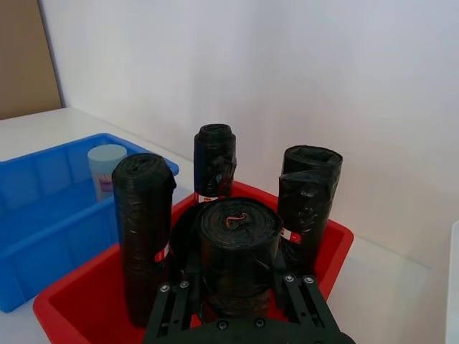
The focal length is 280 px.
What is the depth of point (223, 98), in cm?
44.7
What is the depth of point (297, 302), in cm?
12.5
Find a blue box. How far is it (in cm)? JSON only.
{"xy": [46, 206], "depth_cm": 39.5}
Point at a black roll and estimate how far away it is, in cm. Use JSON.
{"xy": [311, 170], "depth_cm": 21.6}
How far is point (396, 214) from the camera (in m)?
0.353
